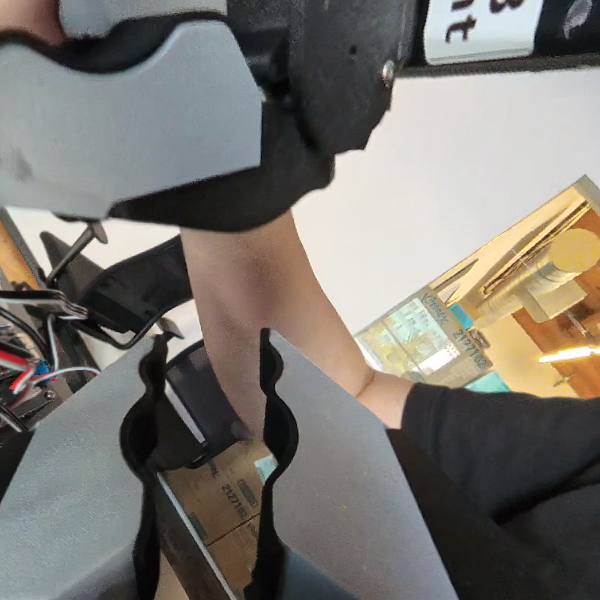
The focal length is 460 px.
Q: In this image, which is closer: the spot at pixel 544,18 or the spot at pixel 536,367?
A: The closer one is the spot at pixel 544,18.
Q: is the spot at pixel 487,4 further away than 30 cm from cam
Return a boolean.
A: false
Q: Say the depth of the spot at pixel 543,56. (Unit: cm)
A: Looks like 12.1 cm.
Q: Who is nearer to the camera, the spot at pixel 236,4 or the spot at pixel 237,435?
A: It's the spot at pixel 236,4.
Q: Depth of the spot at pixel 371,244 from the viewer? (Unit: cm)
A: 238.8 cm or so.
